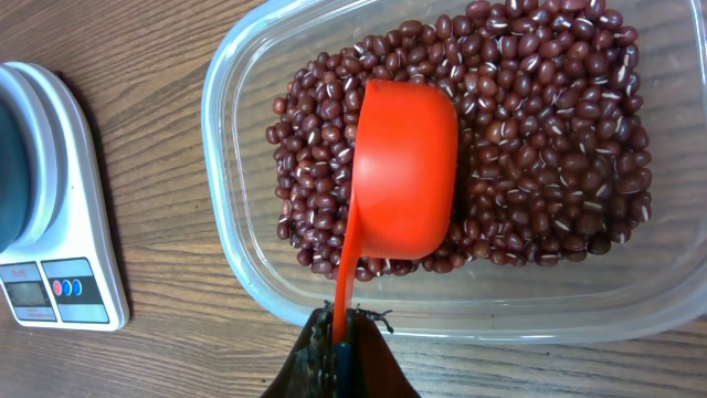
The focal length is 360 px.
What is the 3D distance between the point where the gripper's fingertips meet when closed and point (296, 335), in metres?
0.140

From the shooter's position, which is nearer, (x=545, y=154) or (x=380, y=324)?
(x=545, y=154)

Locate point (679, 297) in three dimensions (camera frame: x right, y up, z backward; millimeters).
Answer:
(130, -40, -141)

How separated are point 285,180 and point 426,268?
65 mm

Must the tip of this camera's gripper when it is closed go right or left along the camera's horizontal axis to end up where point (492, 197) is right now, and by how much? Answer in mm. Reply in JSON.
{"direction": "right", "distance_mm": 52}

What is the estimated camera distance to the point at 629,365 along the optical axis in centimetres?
15.0

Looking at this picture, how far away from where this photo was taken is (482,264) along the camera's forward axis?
0.560ft

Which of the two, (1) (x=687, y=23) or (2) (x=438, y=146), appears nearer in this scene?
(2) (x=438, y=146)

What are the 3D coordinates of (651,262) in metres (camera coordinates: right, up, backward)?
(0.121, -0.026, -0.143)

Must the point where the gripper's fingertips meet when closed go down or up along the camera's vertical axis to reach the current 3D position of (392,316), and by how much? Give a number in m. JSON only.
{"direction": "down", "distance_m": 0.029}

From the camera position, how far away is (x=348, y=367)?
0.069 meters

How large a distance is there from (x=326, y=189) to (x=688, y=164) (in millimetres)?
139

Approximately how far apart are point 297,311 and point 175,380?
0.209 m

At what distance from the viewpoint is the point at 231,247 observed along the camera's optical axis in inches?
5.39

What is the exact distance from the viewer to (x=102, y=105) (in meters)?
0.275

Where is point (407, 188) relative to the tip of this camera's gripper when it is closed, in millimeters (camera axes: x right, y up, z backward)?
(16, 37, -6)

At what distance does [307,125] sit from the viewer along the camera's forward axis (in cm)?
13.6

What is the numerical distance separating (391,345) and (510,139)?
0.415ft

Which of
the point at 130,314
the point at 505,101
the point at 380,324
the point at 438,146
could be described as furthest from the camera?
the point at 130,314

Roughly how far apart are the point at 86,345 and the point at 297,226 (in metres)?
0.303

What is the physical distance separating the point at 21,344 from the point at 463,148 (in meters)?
0.478

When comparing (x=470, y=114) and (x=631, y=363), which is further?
(x=631, y=363)

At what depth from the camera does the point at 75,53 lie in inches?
11.12

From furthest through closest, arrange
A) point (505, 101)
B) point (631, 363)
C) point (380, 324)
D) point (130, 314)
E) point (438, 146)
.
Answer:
point (130, 314) → point (380, 324) → point (631, 363) → point (505, 101) → point (438, 146)

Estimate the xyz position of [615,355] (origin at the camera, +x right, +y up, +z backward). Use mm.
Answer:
(113, -68, -152)

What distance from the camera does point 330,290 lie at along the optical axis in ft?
0.674

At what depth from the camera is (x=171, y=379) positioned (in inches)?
10.80
